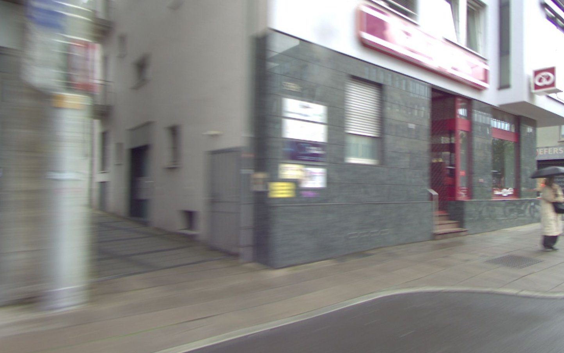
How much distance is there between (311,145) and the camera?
23.5ft

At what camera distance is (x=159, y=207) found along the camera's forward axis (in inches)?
430

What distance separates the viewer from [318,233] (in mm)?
7031

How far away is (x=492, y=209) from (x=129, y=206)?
11.7 m

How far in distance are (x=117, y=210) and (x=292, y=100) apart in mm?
9954

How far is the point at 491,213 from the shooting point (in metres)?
11.4

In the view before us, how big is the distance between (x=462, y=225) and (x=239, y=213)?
22.0ft

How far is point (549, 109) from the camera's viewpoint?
1297 centimetres

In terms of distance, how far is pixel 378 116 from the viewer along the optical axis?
862 cm

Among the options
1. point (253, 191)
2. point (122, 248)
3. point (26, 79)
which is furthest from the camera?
point (26, 79)

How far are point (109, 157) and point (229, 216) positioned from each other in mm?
9599

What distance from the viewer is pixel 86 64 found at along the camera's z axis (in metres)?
4.53

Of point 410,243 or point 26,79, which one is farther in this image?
point 26,79

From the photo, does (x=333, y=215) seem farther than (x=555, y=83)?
No

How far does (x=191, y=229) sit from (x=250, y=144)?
3541 millimetres

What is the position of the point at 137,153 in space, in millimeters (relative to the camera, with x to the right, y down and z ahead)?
(-4877, -756, 13524)

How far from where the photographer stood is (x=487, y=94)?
38.0ft

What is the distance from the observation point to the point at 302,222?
6.88 meters

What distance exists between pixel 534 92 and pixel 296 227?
9907 millimetres

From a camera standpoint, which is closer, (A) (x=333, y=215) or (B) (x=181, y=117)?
(A) (x=333, y=215)

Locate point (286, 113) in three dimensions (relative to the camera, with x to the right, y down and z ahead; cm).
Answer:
(8, -108, 687)

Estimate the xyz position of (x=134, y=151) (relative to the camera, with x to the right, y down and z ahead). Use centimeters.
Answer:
(-496, -80, 1349)

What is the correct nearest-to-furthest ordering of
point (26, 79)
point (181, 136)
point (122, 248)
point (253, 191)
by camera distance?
point (253, 191) < point (122, 248) < point (181, 136) < point (26, 79)
